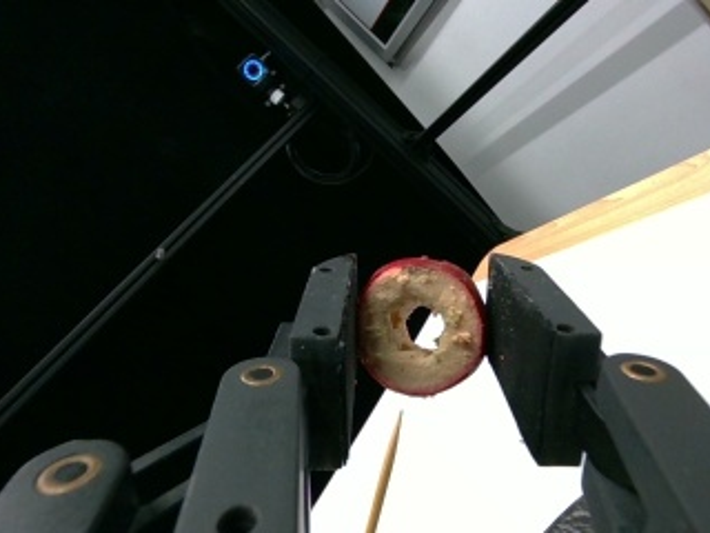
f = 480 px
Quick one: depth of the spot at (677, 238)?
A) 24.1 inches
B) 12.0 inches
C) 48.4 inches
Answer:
B) 12.0 inches
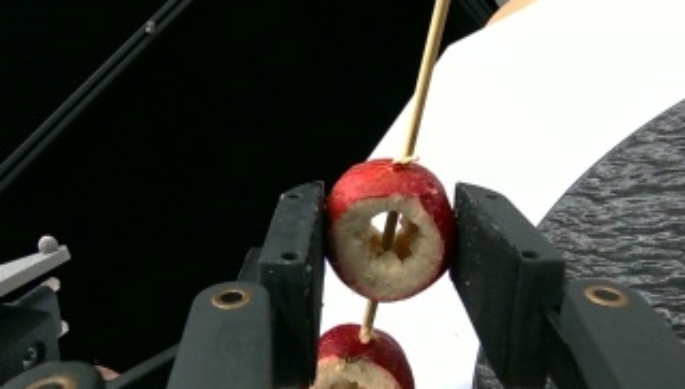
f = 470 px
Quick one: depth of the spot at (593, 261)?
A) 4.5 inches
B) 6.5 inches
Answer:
B) 6.5 inches
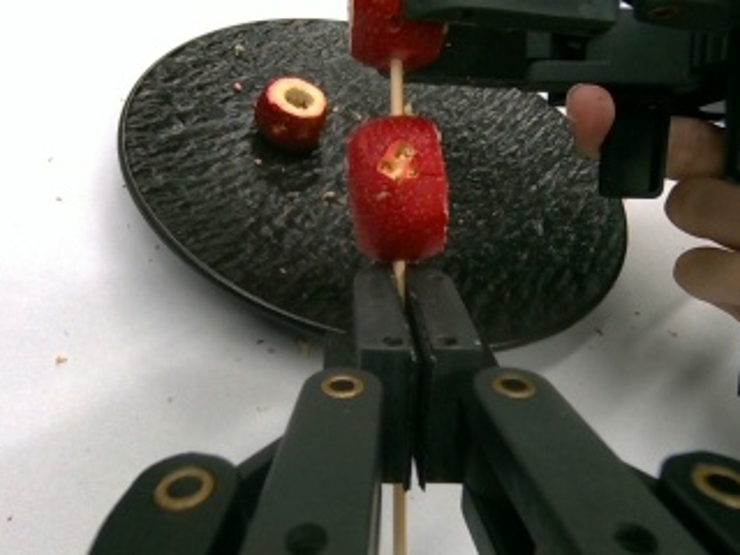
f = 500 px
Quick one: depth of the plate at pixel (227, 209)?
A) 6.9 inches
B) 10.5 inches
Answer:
A) 6.9 inches
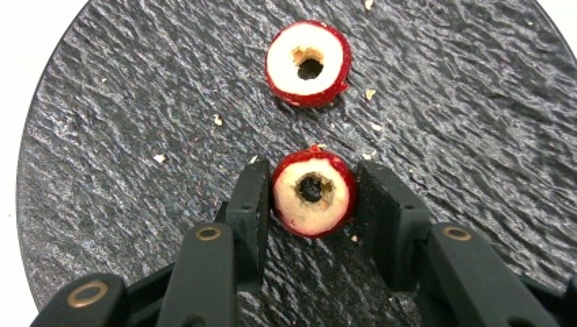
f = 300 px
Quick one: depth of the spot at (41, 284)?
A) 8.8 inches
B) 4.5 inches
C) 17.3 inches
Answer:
B) 4.5 inches
